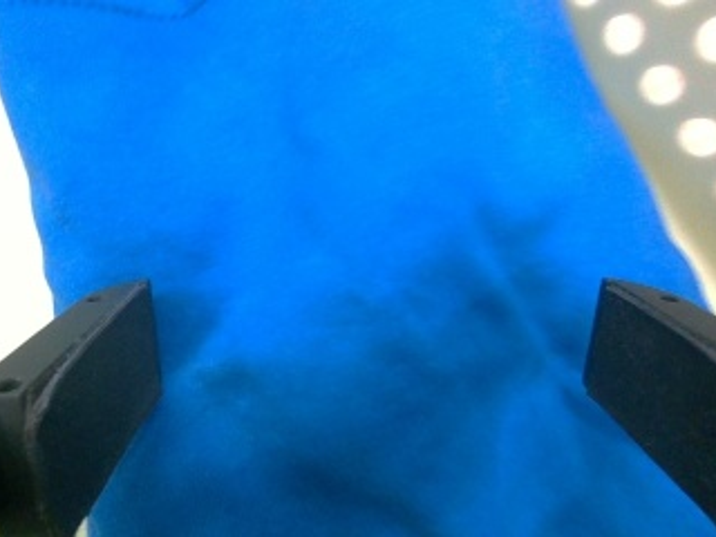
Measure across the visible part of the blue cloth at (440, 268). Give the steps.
Actual size ≈ 14.3 cm
Opposite edges: (48, 268), (688, 268)
Size in pixels = 688 − 48 = 640 px
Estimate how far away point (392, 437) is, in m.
0.089
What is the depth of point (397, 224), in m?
0.091
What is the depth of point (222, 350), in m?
0.102
